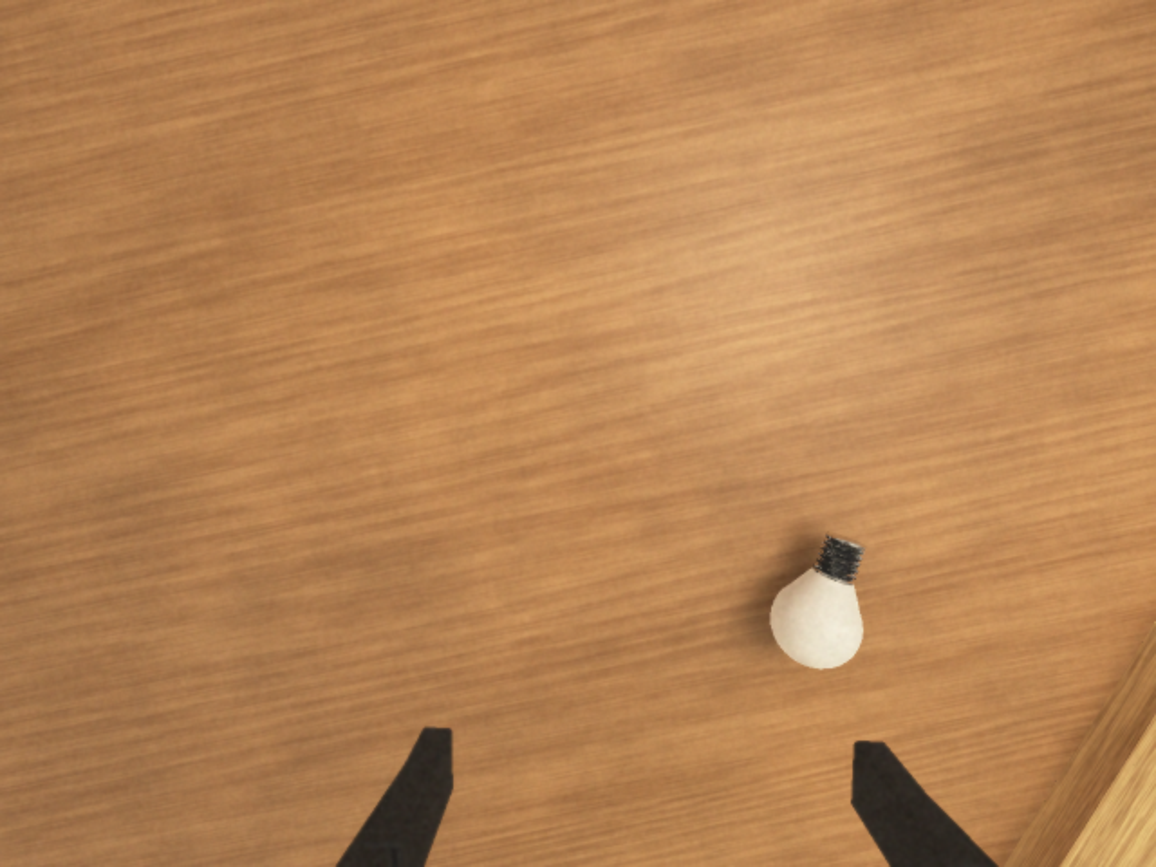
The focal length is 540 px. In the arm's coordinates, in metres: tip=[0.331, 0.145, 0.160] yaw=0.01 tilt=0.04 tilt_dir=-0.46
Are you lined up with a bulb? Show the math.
Bulb: pixel (822, 607)
Where the gripper would land: (612, 569)
Gap right in the image ≈ 0.068 m
Gap up in the image ≈ -0.004 m
Image right, in the arm's axes = (cos(yaw), sin(yaw)) = (cos(0.01), sin(0.01)) = (1.000, 0.010)
Image up, in the arm's axes = (-sin(yaw), cos(yaw)) = (-0.010, 1.000)
Move = gap right × image right + gap up × image up = 0.068 × (1.000, 0.010) + (-0.004) × (-0.010, 1.000) = (0.068, -0.003) m
Goal = tip + move = (0.331, 0.145) + (0.068, -0.003) = (0.399, 0.142) m
Length of the move = √(0.068² + (-0.003)²) = 0.068 m
Lined up (within 0.02 m)? 0.068 ≥ 0.02, so no
